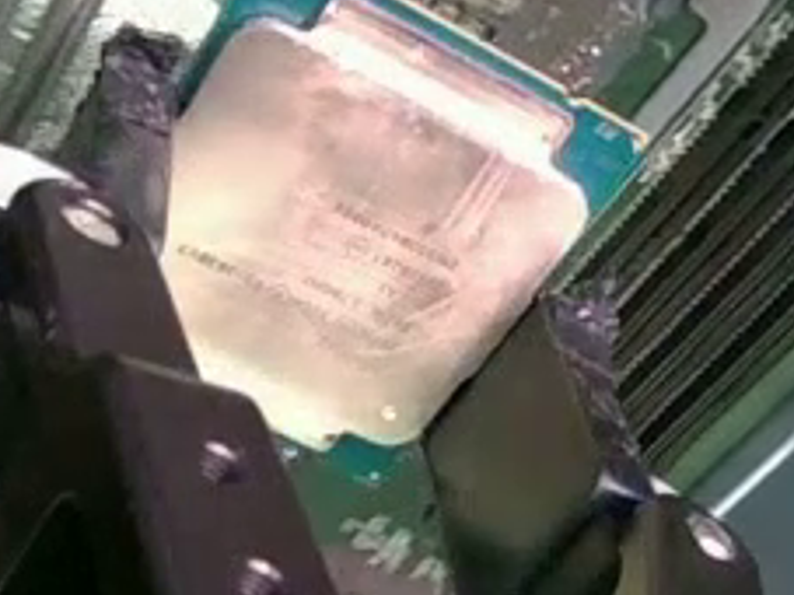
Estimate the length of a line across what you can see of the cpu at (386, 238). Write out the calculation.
Actual span ≈ 4.2 cm
Edge pixels: (175, 120), (517, 311)
Apparent span = √((517 - 175)² + (311 - 120)²) = 392 px
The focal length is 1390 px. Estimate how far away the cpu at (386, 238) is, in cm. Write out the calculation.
Distance from the camera = focal length · actual span / apparent span = 1390 · 4.2 / 392 = 14.9 cm
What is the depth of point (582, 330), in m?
0.15
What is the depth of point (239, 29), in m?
0.13
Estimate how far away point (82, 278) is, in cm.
10.2
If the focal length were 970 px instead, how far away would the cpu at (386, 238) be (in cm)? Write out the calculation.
Distance from the camera = focal length · actual span / apparent span = 970 · 4.2 / 392 = 10.4 cm
